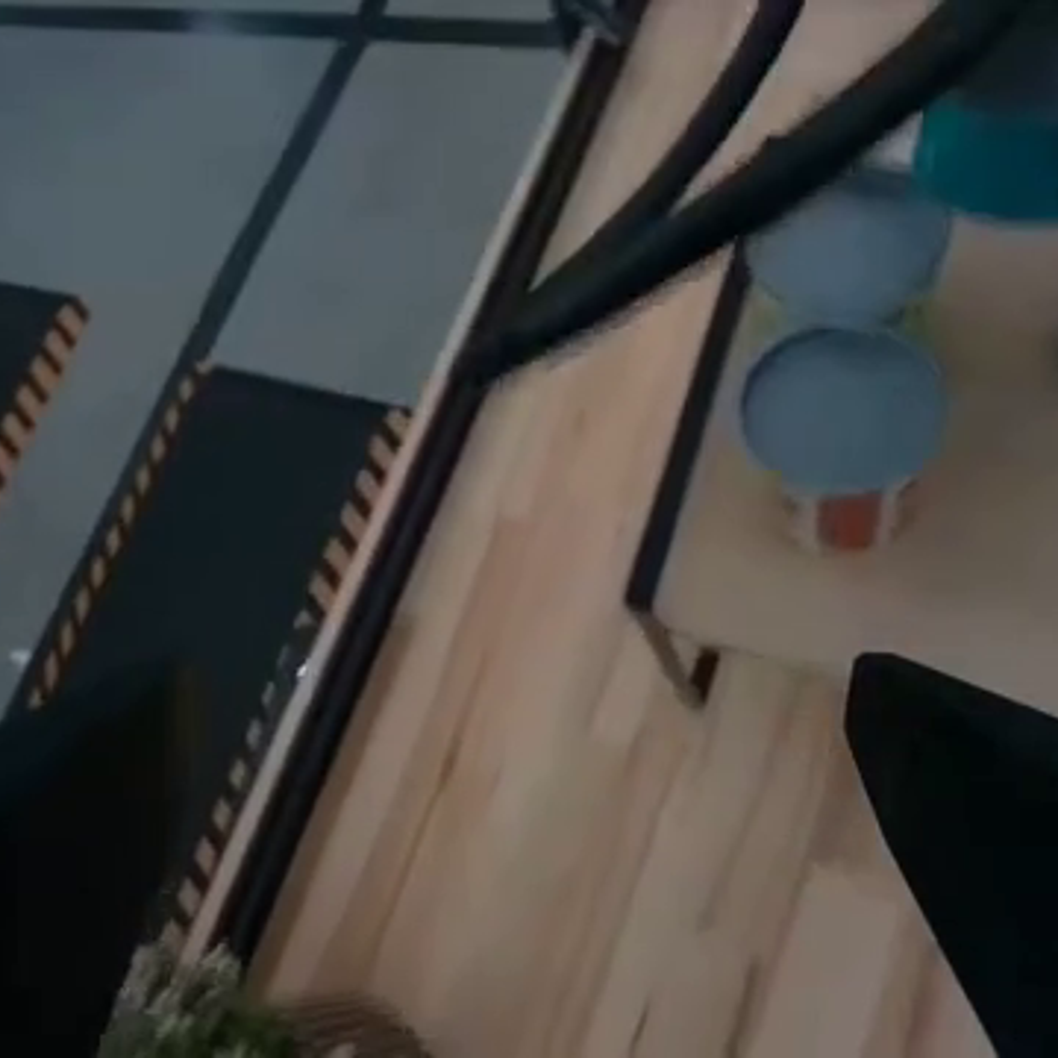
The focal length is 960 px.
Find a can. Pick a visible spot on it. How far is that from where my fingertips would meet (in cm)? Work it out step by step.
Where the fingertips would meet: at (547, 704), depth ~ 11.0 cm
Can: at (841, 392), depth ~ 30.9 cm
Ahead = object depth - fingertip depth = 30.9 - 11.0 = 19.9 cm
Right of the fingertips ~ 11.5 cm
Down from the fingertips ~ -6.7 cm
Total distance = sqrt(ahead**2 + right**2 + down**2) = sqrt(19.9**2 + 11.5**2 + (-6.7)**2) = 23.9 cm
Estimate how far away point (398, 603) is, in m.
0.56
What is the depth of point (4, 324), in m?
2.06
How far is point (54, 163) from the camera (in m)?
2.26
